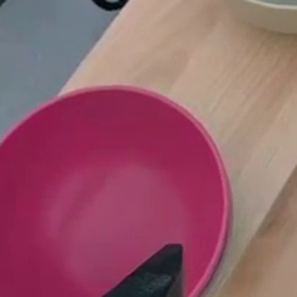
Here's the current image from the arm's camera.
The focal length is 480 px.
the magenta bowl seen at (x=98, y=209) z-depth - 0.311m.
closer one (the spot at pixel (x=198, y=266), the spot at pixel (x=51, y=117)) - The spot at pixel (x=198, y=266).
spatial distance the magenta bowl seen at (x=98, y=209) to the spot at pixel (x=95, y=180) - 0.019m.
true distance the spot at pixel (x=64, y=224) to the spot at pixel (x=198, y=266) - 0.098m.
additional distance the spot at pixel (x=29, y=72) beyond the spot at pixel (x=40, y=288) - 1.394m.
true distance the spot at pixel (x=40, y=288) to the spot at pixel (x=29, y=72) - 1.470m.
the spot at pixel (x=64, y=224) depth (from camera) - 0.309m.
